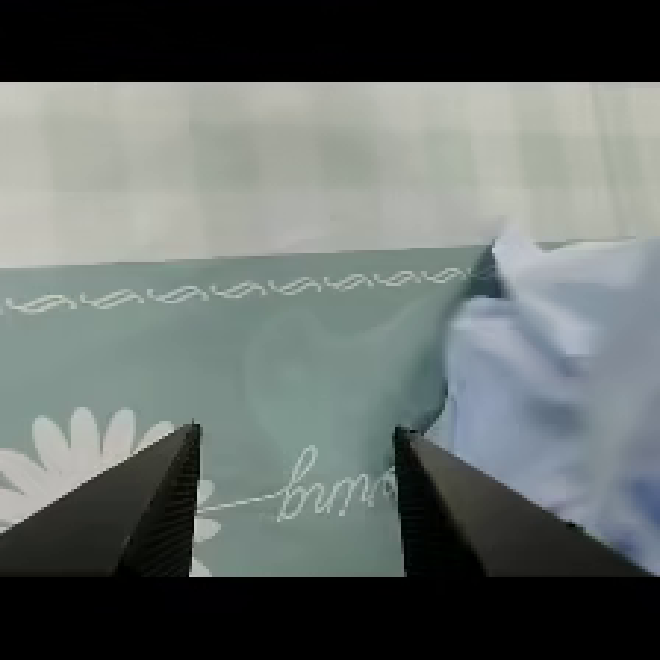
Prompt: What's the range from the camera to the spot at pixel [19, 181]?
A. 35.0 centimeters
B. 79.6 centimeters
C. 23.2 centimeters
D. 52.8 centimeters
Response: A

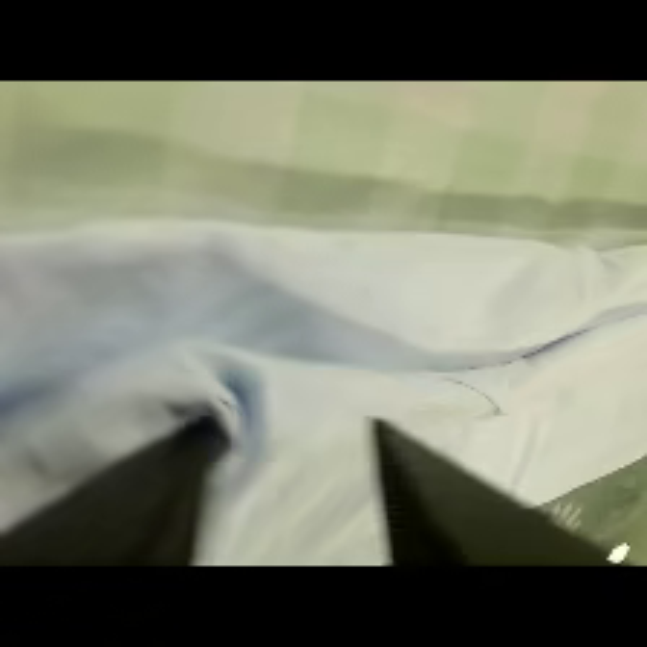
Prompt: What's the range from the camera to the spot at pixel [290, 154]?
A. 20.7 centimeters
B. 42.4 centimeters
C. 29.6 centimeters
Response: A

